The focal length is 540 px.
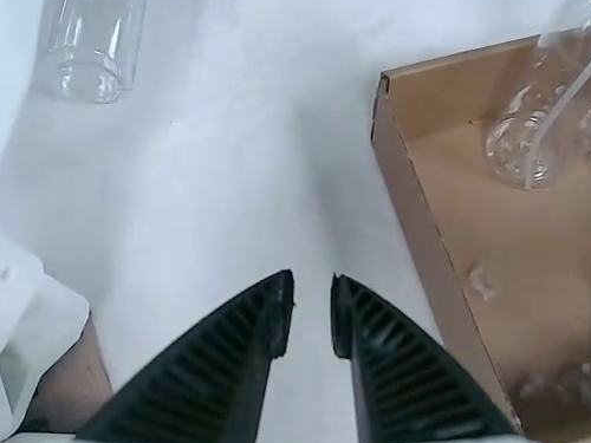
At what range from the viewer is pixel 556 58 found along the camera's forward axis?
211 millimetres

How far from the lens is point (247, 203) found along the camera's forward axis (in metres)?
0.27

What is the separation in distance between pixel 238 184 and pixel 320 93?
7.3 cm

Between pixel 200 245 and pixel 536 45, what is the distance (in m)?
0.17

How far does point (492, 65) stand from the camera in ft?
0.77

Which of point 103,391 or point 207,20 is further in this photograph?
point 207,20

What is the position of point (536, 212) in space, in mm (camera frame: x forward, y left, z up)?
(260, -118, 5)

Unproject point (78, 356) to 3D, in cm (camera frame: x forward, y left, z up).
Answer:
(24.5, 9.7, -6.1)

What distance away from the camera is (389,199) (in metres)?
0.27

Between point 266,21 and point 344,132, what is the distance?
0.305 ft

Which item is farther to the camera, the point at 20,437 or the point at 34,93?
the point at 34,93

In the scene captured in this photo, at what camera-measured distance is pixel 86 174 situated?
28.3 centimetres

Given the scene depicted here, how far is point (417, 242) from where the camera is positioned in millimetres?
238

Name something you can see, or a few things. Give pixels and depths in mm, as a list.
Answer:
- box (499, 304): 241 mm
- bare bottle (91, 31): 327 mm

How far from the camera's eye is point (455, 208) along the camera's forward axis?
0.862ft

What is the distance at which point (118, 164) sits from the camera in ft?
0.94

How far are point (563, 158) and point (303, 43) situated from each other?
159mm
